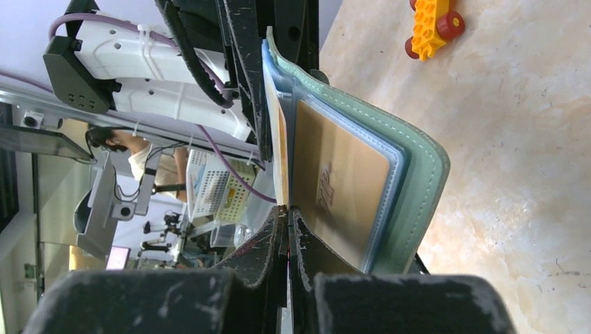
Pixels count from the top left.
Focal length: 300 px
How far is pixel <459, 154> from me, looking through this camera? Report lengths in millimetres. about 288 mm
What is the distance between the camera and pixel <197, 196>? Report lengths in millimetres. about 988 mm
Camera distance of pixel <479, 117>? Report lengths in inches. about 10.8 in
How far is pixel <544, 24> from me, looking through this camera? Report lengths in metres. about 0.240 m
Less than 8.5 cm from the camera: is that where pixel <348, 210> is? no
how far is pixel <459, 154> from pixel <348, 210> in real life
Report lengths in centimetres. about 21.7 cm
